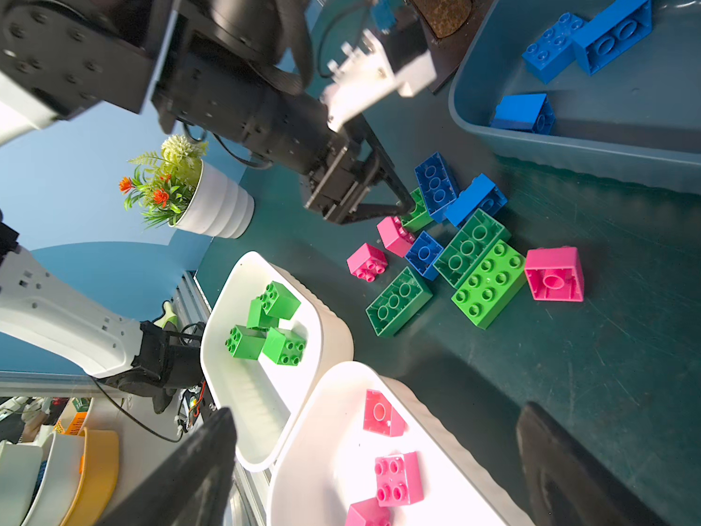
Tell me: the spot at (162, 205) or the spot at (667, 355), which is nearer the camera?
spot at (667, 355)
Range to the spot at (481, 223) (inches)? Just the number.
10.9
how far the spot at (667, 355) from the spot at (528, 387)
Answer in inches. Just the number.
3.3
